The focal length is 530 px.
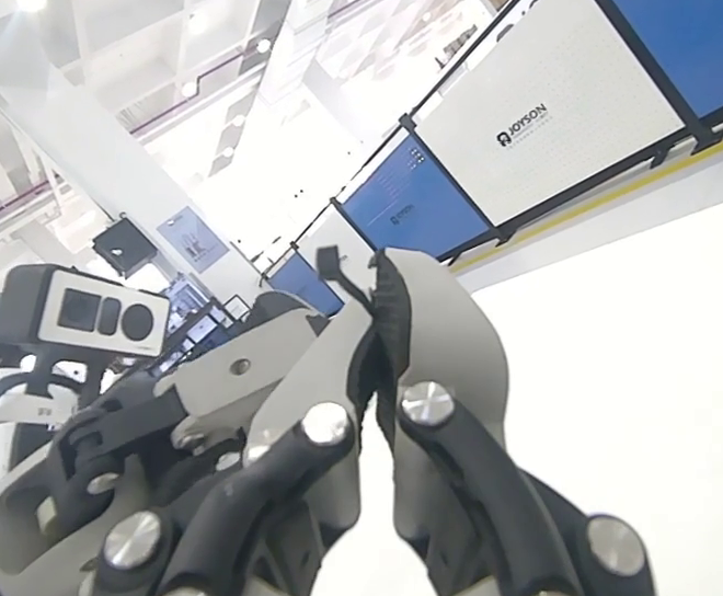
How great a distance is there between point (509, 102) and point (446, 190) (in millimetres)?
750

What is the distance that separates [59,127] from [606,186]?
201.31 inches

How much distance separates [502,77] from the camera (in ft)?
8.131

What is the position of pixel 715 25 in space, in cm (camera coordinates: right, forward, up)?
(137.6, 182.2, 104.7)

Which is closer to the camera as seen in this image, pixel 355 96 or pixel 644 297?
pixel 644 297

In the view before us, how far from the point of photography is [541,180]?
2740mm

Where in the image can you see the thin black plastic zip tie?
(332, 259)

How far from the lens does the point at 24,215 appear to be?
257.14 inches

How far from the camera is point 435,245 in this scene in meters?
3.608

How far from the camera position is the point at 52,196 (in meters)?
6.533

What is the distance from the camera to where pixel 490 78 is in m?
2.521

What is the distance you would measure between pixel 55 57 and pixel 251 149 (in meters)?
2.503

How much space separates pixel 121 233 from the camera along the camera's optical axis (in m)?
5.055

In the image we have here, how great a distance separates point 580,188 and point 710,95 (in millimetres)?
756

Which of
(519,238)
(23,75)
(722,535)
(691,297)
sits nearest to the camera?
(722,535)

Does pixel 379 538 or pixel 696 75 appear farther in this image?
pixel 696 75

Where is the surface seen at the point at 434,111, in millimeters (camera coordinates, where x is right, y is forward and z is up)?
(456, 2868, 1090)

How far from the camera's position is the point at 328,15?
7.180 m
